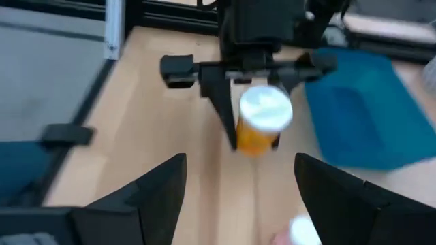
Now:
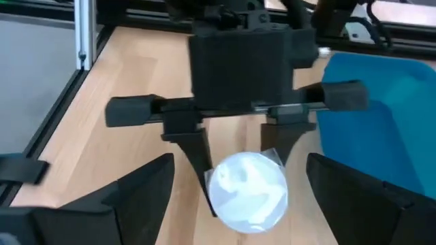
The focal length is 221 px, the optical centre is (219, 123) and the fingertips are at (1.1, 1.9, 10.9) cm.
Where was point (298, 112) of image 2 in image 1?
[291, 74]
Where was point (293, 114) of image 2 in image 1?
[288, 75]
